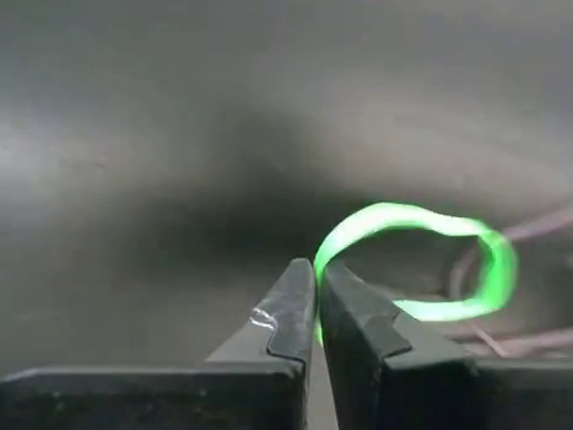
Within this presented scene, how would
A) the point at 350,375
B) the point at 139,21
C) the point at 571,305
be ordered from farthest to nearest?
the point at 571,305
the point at 139,21
the point at 350,375

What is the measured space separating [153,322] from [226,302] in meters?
0.028

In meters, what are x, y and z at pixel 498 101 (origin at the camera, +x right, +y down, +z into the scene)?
(0.074, -0.040, 0.139)

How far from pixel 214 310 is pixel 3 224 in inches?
3.11

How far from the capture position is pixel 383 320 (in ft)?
0.234

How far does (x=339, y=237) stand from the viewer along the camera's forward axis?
140 mm

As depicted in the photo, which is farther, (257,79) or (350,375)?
(257,79)

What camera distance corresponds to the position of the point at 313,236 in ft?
0.472

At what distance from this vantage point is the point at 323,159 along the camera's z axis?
13.9 centimetres

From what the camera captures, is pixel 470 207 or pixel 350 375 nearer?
pixel 350 375

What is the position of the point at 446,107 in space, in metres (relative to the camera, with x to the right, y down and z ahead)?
(0.055, -0.037, 0.138)

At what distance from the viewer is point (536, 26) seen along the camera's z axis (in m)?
0.135

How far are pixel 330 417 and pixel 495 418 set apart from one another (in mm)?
135

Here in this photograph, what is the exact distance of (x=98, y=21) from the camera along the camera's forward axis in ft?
0.418

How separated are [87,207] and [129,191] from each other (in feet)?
0.051

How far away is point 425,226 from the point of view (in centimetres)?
14.4

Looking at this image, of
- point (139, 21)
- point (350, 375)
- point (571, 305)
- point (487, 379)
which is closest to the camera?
point (487, 379)

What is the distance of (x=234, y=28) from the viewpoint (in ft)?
0.427

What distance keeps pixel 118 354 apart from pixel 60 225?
0.170 feet

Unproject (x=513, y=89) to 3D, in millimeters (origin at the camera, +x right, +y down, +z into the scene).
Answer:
(79, -44, 138)

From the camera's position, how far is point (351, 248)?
0.142 meters

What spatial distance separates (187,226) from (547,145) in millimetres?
132
